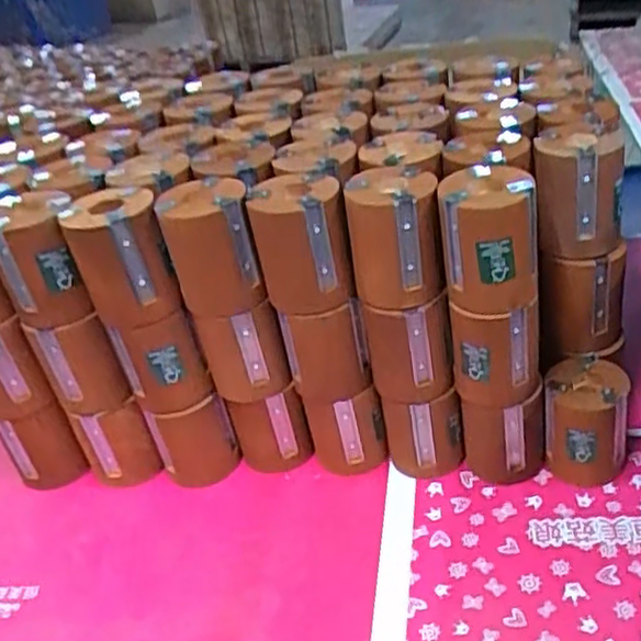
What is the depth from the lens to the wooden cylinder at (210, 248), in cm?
67.6
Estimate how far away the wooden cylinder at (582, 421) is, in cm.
73.4
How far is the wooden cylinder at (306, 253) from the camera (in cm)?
66.5
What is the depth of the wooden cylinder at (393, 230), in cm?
65.8
